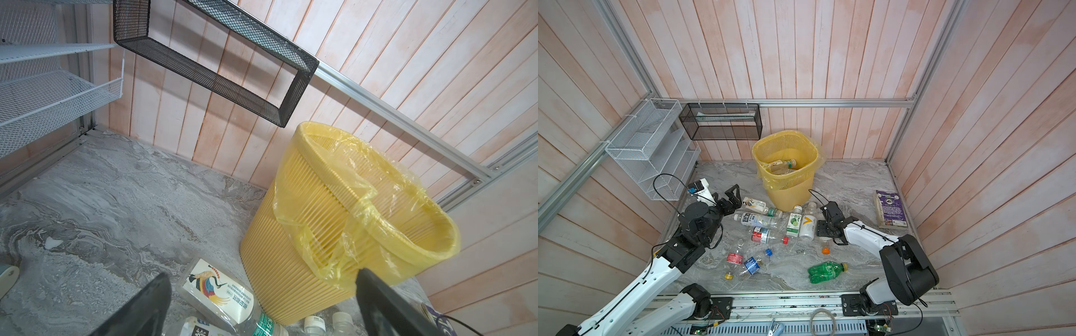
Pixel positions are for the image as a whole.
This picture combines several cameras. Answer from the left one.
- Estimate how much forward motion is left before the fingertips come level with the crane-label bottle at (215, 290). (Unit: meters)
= 0.132
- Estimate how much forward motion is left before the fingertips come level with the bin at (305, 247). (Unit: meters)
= 0.128
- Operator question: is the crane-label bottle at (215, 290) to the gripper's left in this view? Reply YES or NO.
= YES.
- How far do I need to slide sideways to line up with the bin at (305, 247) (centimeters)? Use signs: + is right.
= +6.1
